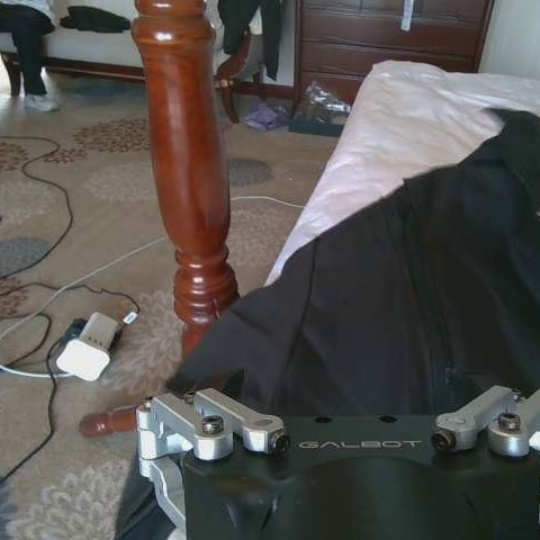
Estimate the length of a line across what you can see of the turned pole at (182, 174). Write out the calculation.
Physical span ≈ 9.0 cm
Opposite edges: (155, 178), (226, 168)
Span in pixels = √((226 − 155)² + (178 − 168)²) = 72 px
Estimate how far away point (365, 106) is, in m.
1.063
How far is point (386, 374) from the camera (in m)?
0.309
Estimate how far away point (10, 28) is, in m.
2.695
